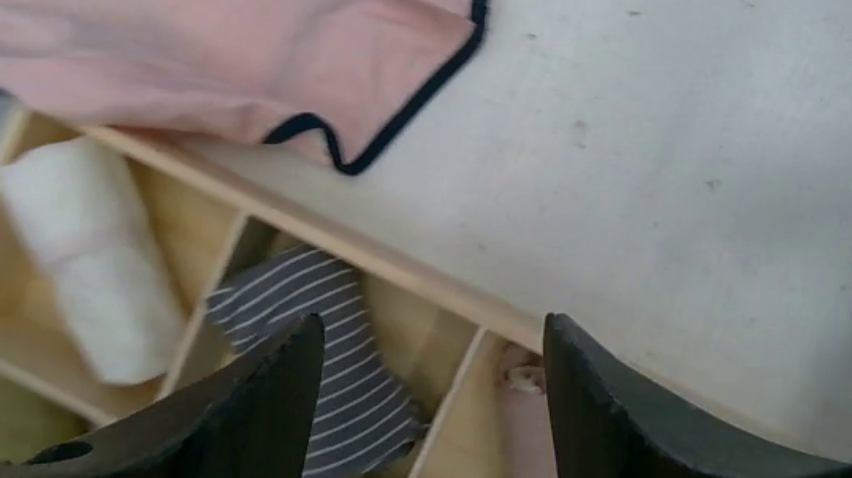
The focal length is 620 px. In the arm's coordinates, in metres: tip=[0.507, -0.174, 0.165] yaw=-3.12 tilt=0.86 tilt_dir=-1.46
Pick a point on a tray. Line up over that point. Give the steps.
Tray: pixel (347, 250)
Where the gripper would land: (481, 274)
Gap right in the image ~ -0.052 m
Gap up in the image ~ 0.012 m
Image right, in the arm's axes = (cos(yaw), sin(yaw)) = (cos(-3.12), sin(-3.12)) = (-1.000, -0.022)
Image up, in the arm's axes = (-sin(yaw), cos(yaw)) = (0.022, -1.000)
Move = gap right * image right + gap up * image up = -0.052 * (-1.000, -0.022) + 0.012 * (0.022, -1.000) = (0.052, -0.011) m
Target = tip + move = (0.507, -0.174) + (0.052, -0.011) = (0.559, -0.185) m
Length of the move = sqrt(0.052**2 + (-0.011)**2) = 0.053 m
Lined up before moving (within 0.02 m)? 0.053 >= 0.02, so no
